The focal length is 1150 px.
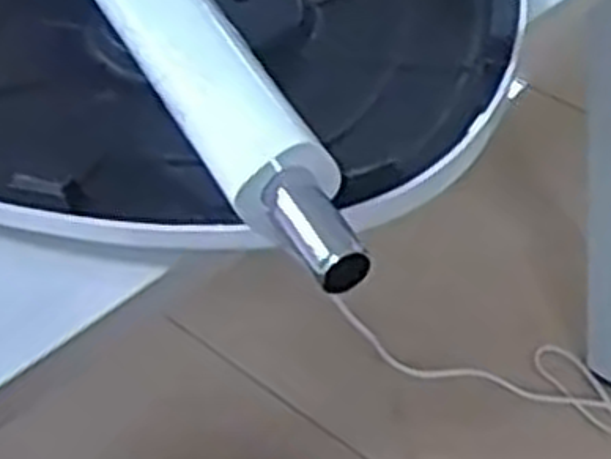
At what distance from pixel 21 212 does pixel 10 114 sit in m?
0.139

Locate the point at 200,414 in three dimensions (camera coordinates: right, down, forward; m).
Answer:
(-0.129, 0.226, 1.436)

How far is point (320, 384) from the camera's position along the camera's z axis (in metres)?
1.430

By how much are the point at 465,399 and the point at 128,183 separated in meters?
0.888

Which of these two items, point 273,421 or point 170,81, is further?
point 273,421

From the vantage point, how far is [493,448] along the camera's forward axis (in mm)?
1404

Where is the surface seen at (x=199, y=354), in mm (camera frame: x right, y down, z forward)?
(-128, 149, 1402)

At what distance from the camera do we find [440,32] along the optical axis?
2.241ft

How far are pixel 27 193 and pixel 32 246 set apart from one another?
0.033 metres

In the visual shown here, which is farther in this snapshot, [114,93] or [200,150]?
[114,93]

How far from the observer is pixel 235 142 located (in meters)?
0.495

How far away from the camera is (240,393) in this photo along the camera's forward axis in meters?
1.429

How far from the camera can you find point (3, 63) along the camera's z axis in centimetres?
67.8

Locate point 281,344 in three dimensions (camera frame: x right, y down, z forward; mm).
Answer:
(-30, 139, 1408)

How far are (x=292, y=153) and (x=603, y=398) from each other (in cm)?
104.1

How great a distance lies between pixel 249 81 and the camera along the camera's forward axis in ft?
1.657

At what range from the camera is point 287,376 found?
56.10 inches

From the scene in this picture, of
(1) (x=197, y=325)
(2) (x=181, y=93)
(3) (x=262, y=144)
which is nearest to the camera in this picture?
(3) (x=262, y=144)

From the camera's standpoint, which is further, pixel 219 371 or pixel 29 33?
pixel 219 371

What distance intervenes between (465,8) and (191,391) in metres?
0.837

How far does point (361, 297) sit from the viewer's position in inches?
87.77

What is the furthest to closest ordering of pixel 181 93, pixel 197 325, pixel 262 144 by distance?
1. pixel 197 325
2. pixel 181 93
3. pixel 262 144

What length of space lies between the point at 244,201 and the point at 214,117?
4.3 centimetres
